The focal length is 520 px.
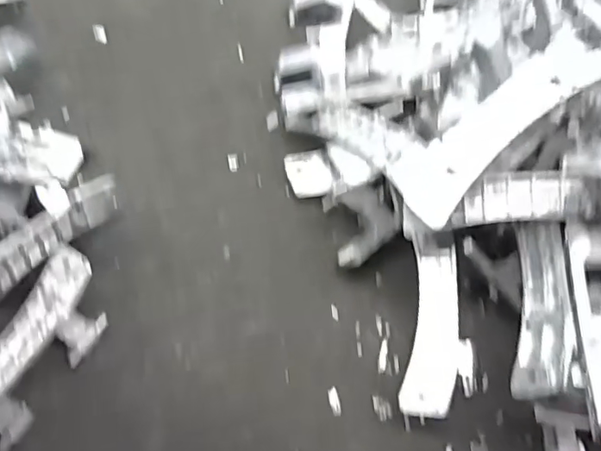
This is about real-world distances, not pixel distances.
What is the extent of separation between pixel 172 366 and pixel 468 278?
0.234m

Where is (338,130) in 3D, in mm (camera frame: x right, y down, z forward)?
(28, -72, 409)

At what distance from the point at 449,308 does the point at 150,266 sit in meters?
0.219

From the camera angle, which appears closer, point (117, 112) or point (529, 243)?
point (529, 243)

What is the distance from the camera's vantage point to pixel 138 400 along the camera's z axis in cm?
35.6

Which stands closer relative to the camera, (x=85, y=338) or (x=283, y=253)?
(x=85, y=338)

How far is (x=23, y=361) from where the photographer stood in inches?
12.51

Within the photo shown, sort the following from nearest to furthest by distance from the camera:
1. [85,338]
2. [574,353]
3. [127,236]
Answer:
[574,353] < [85,338] < [127,236]

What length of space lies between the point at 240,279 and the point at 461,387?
0.579 ft

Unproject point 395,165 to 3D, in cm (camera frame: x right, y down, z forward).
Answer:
(6.1, -4.0, 36.1)

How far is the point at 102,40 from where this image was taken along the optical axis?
0.457 metres

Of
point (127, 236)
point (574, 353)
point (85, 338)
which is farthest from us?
point (127, 236)

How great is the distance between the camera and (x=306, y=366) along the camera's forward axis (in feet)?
1.258

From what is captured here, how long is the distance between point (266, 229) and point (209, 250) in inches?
1.89

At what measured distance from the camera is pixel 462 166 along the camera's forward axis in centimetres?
33.3

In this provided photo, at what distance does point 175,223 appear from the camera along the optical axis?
408 mm

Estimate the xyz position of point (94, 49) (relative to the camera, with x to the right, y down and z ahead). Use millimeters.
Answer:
(-186, -160, 454)

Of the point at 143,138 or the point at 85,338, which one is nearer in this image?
the point at 85,338

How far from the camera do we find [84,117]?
1.409 ft

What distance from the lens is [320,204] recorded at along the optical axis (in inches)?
16.95

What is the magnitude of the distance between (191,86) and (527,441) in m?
0.376

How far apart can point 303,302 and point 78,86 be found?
0.269 m

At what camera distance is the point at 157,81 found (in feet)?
1.476
